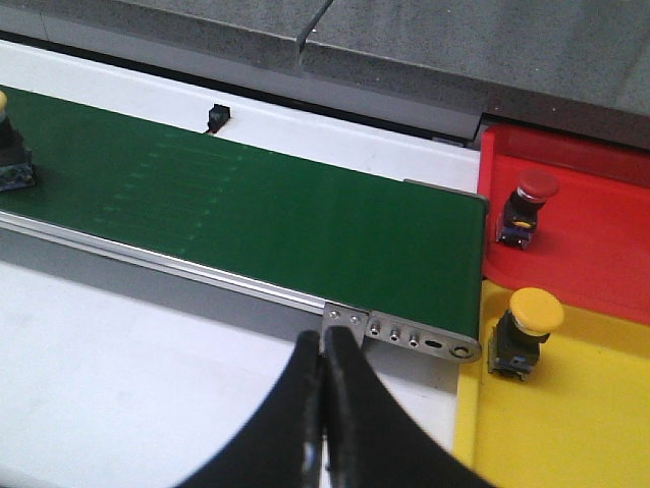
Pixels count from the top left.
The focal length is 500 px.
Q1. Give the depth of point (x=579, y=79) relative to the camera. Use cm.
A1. 56.0

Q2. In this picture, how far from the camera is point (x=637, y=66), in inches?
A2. 23.4

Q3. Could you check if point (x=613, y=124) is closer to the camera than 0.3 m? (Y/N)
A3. N

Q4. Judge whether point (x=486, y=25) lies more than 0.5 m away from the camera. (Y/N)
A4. Y

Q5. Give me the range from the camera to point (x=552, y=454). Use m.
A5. 0.369

